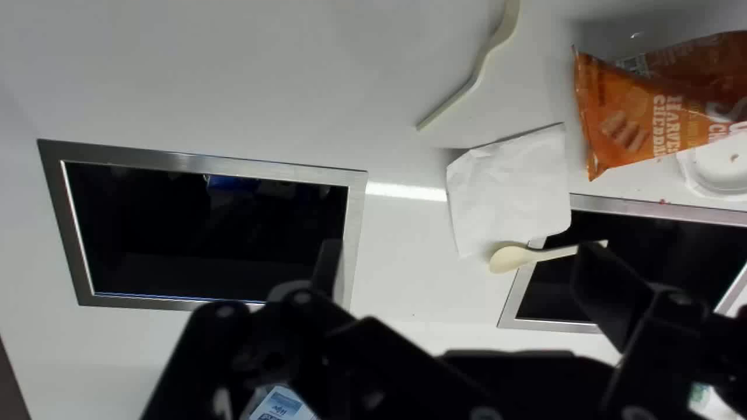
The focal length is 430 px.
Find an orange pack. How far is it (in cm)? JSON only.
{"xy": [648, 114], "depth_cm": 32.8}
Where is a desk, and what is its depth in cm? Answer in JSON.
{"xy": [233, 70], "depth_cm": 35.8}
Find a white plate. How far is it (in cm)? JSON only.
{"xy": [714, 170], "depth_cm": 43.2}
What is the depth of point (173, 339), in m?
0.506
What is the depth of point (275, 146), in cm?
39.4
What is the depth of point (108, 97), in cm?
36.3
